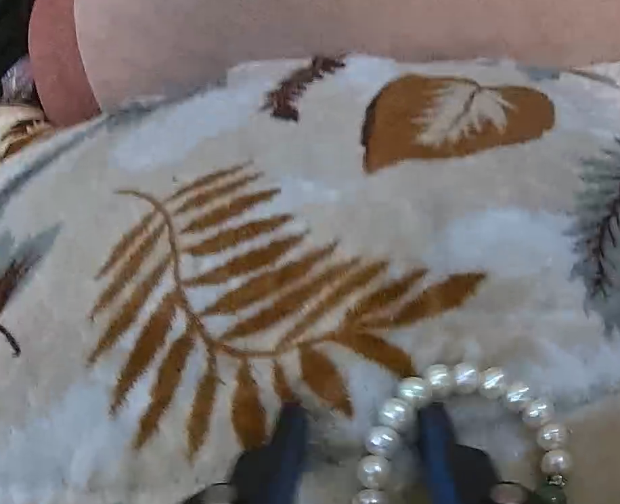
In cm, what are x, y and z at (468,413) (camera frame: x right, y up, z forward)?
(4.7, -4.8, 11.1)

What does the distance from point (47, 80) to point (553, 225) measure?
492mm

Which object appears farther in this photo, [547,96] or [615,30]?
[615,30]

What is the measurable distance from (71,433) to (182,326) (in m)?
0.060

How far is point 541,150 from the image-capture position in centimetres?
20.5

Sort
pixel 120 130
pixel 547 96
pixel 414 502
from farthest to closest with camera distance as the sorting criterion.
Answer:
pixel 120 130 > pixel 547 96 > pixel 414 502

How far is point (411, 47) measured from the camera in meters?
0.349

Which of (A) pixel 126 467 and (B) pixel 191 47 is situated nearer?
(A) pixel 126 467

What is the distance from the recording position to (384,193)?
0.183 meters

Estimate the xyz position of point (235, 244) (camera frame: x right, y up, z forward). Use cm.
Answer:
(-3.2, 0.3, 17.6)

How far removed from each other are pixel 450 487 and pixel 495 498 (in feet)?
0.036

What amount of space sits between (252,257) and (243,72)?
24.7 centimetres

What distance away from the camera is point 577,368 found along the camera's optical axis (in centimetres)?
11.5

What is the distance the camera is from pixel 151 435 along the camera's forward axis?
121 mm

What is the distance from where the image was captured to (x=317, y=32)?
0.347m

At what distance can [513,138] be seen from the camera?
0.214 meters

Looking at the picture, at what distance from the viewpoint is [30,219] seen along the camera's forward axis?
0.227 metres

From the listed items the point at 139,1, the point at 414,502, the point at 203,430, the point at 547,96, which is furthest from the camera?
the point at 139,1

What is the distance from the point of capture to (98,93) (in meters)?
0.371

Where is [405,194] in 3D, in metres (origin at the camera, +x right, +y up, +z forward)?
(0.042, 0.026, 0.180)

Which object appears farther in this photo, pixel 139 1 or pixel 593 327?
pixel 139 1

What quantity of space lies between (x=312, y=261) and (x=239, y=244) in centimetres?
3.5

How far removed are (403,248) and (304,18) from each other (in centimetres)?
28.4
